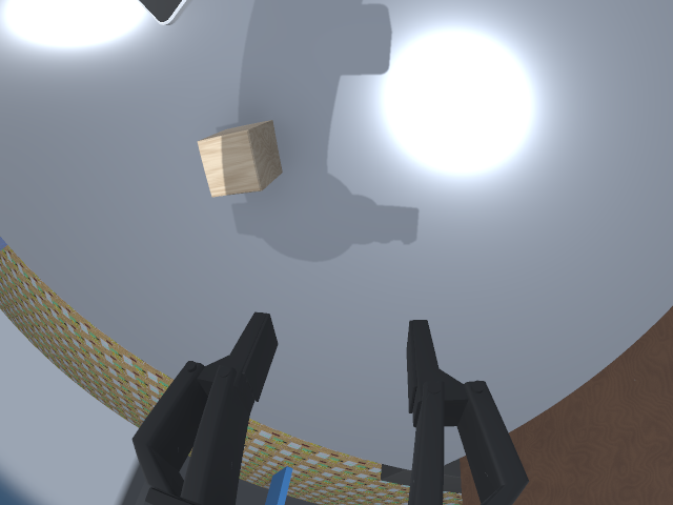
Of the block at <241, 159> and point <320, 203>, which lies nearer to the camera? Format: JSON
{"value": "block at <241, 159>"}

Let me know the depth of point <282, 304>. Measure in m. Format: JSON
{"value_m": 0.269}

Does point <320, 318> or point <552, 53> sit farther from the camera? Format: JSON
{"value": "point <320, 318>"}

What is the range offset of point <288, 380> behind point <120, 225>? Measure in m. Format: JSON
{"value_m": 0.070}

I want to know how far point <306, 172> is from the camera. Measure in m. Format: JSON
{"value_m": 0.201}

